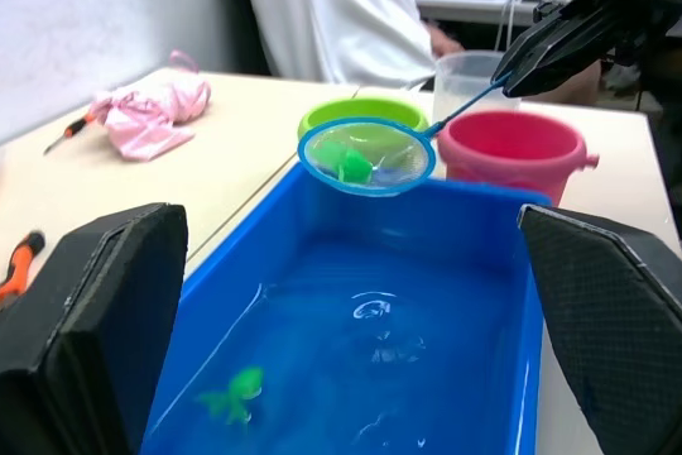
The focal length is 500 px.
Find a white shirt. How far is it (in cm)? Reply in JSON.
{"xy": [337, 15], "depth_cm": 93.6}
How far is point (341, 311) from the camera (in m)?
0.340
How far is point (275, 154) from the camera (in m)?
0.600
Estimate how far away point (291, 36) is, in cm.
98.4
